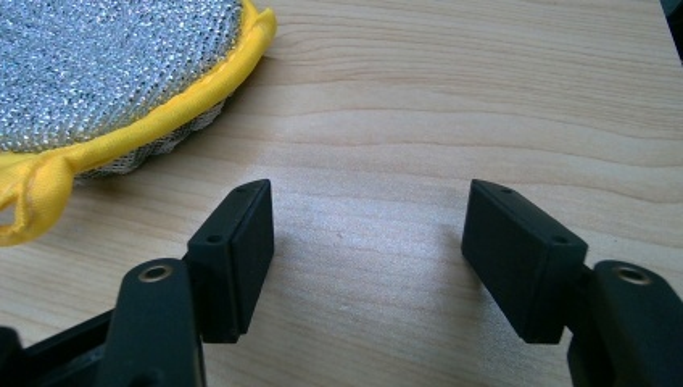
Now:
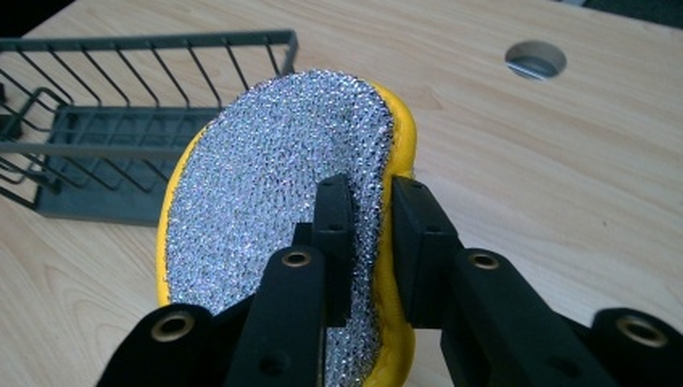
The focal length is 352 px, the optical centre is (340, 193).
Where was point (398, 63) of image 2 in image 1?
out of view
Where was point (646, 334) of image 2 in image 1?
on the gripper
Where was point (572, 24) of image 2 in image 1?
out of view
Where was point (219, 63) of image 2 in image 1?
out of view
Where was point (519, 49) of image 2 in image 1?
out of view
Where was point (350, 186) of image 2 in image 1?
moved
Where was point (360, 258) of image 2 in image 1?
moved
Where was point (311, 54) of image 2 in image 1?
out of view
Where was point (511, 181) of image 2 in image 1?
out of view
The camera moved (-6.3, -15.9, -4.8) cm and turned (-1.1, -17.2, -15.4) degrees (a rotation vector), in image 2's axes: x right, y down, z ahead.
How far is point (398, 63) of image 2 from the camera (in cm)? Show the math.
In image 1: out of view, so can't triangulate
Depth ≈ 32.5 cm
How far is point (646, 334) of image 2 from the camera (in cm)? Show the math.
In image 1: it moves with the camera, so can't triangulate
Depth ≈ 5.6 cm
